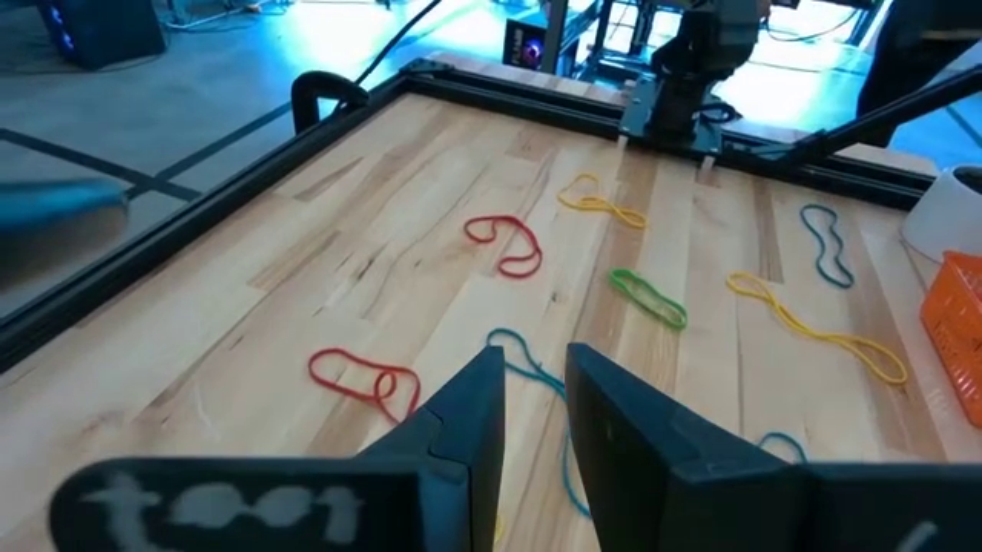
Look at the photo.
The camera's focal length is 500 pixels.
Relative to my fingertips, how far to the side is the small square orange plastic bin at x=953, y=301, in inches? 13.7 inches to the right.
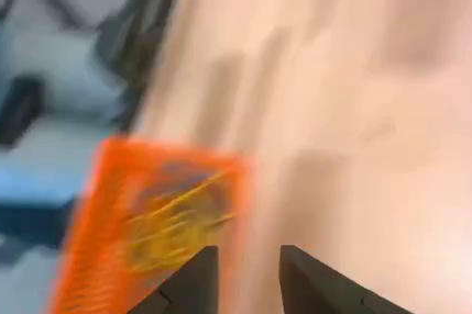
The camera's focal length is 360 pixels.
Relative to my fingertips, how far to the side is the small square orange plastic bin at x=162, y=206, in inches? 2.1 inches to the left.
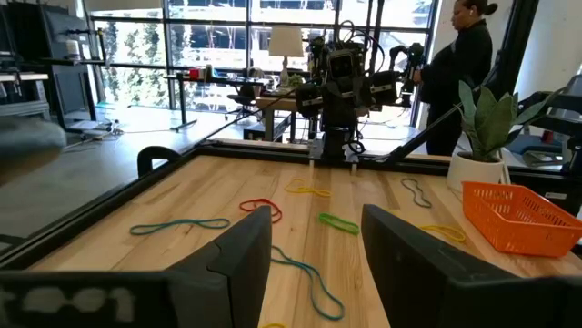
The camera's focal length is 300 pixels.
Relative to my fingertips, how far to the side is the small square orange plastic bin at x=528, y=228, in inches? 12.2 inches to the right.
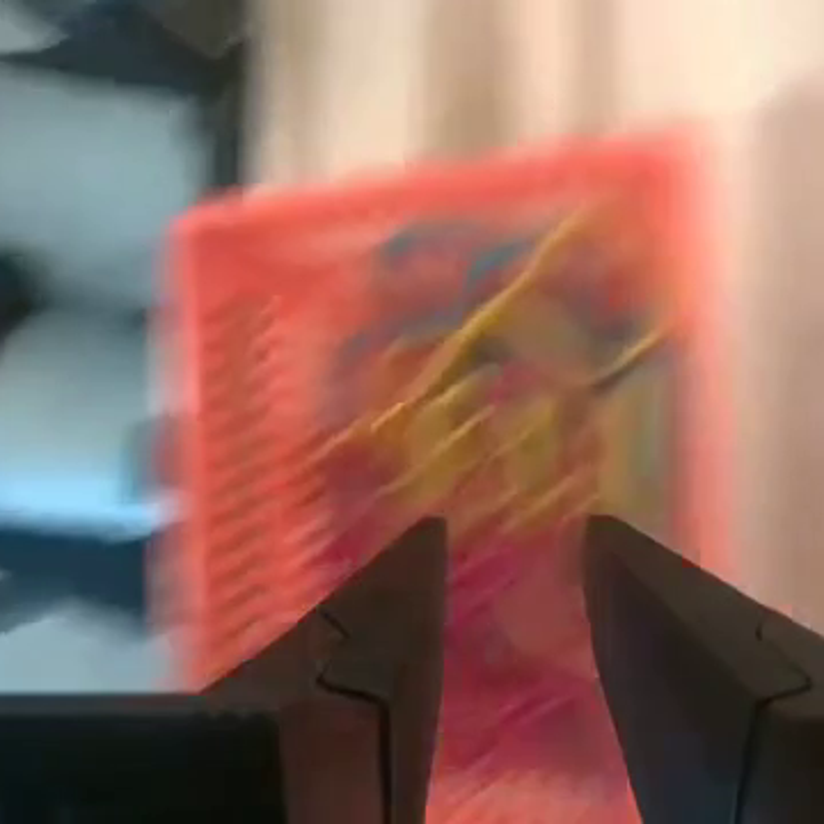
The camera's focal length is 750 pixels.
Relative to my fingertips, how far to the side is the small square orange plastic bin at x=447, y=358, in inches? 0.4 inches to the left.
